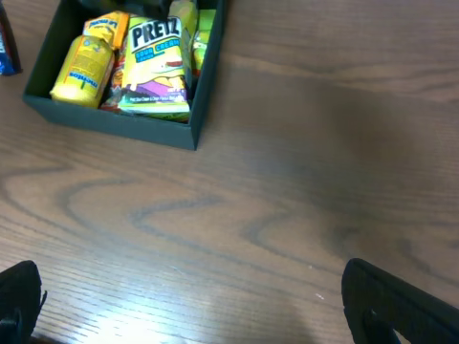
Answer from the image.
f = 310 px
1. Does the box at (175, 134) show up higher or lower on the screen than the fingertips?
higher
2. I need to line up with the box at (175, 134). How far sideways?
left: 1.4 cm
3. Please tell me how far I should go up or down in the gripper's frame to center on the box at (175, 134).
down: 3.7 cm
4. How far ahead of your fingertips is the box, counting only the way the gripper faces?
26.3 cm
